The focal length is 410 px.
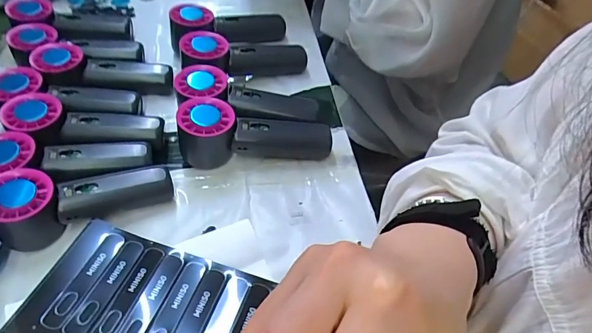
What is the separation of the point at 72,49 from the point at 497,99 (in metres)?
0.448

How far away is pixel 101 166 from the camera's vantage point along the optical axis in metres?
0.382

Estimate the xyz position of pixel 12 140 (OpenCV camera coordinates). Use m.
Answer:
(-0.267, -0.025, 0.363)

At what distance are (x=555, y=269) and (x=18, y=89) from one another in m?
0.495

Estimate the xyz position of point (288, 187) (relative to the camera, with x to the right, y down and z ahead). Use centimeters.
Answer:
(-0.8, 2.2, 41.2)

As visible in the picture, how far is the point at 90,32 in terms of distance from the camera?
0.560m

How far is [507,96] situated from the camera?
33.9 centimetres

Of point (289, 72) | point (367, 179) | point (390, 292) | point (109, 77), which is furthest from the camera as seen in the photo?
point (367, 179)

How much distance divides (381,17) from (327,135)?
19.3 cm

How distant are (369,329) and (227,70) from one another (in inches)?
16.66

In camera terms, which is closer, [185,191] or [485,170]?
[485,170]

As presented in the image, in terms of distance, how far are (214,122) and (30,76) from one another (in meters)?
0.227

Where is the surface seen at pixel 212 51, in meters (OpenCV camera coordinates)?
(-0.098, -0.134, 0.477)

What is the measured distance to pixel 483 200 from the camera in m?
0.268

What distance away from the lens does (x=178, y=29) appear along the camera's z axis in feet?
1.658

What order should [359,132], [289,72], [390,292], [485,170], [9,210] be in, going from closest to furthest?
[390,292], [485,170], [9,210], [289,72], [359,132]

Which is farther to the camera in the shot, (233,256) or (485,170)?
(233,256)

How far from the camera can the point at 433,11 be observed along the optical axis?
490 mm

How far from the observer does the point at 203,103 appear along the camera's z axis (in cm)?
41.0

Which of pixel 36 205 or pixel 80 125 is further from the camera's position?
pixel 80 125

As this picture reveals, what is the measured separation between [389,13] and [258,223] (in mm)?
317

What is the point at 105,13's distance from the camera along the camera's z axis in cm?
61.4

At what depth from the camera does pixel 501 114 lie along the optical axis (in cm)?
33.6
